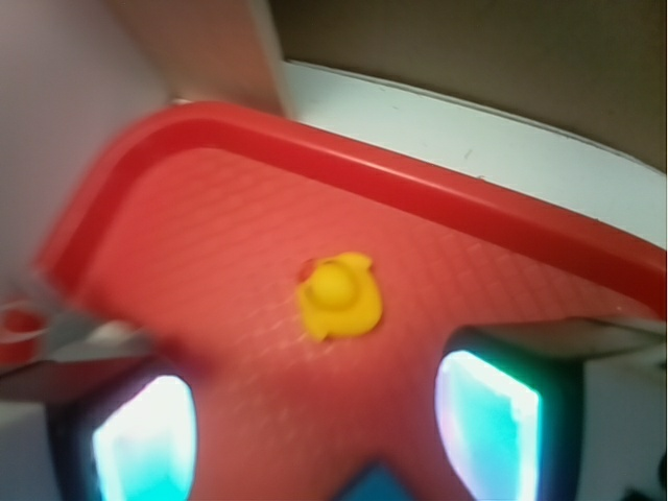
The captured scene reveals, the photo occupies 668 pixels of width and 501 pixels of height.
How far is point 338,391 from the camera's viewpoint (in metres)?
0.135

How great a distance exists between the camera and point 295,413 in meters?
0.135

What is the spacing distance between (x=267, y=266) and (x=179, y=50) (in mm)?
108

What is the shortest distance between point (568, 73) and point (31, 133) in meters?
0.232

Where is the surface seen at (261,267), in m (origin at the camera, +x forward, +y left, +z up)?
(0.155, 0.025, -0.005)

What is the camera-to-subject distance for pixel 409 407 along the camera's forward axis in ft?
0.428

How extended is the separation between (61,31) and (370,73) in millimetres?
146

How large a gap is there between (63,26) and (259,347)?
0.161 m

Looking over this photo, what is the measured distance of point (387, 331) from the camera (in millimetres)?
140

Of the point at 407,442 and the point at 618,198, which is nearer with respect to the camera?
the point at 407,442

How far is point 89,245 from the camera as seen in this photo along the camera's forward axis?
16.4cm

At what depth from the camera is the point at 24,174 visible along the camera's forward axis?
0.465 ft

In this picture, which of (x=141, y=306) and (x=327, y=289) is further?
(x=141, y=306)

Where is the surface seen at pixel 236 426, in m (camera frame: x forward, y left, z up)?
(0.136, 0.033, -0.069)

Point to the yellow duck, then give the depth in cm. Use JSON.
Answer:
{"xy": [339, 299], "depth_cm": 12.6}

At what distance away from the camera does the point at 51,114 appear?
143 millimetres

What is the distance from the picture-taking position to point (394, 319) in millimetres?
141
